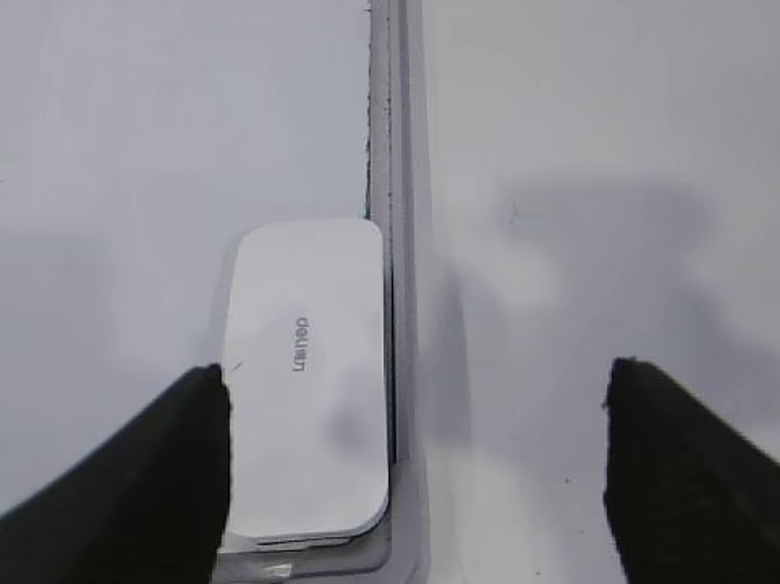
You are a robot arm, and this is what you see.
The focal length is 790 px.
The white eraser: nearer than 8.3 cm to the end effector's fingertips?

No.

